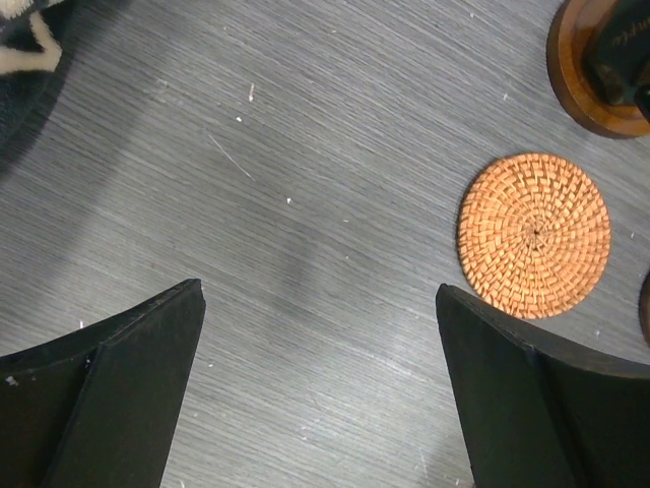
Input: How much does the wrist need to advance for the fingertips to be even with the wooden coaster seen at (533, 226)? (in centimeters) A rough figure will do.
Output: It's 9 cm.
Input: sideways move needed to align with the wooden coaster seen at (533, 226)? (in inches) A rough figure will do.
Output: It comes to 5 in to the right.
